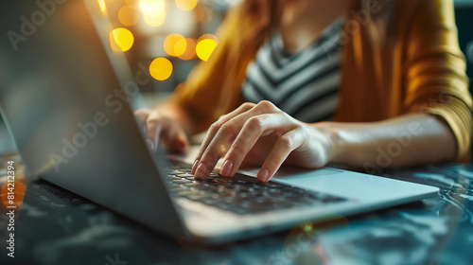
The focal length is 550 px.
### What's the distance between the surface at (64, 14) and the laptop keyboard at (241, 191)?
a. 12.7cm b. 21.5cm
b.

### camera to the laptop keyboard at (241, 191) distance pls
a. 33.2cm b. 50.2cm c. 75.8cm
b.

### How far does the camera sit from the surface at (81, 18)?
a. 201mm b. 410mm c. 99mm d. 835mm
b.

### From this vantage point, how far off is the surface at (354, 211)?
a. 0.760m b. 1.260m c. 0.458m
c.

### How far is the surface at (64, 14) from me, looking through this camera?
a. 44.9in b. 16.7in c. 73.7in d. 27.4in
b.

